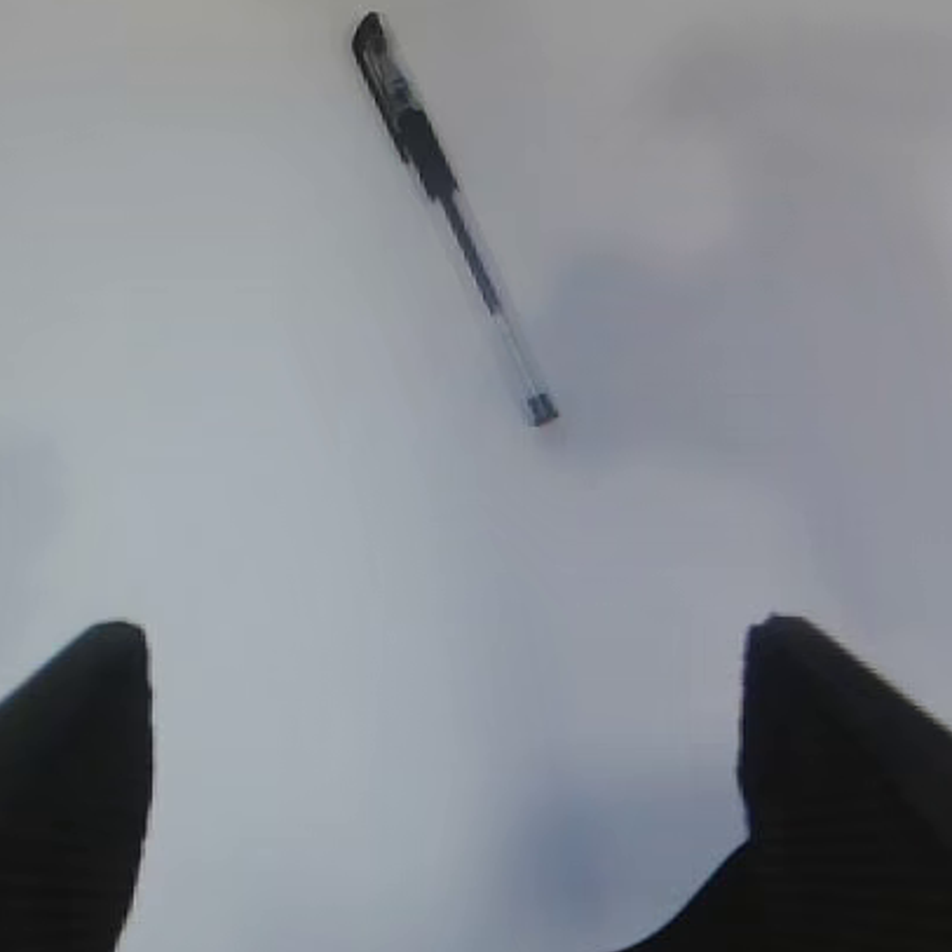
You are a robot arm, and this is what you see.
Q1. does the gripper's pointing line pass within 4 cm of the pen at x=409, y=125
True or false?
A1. true

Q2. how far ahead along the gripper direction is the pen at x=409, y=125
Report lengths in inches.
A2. 11.4 in or so.

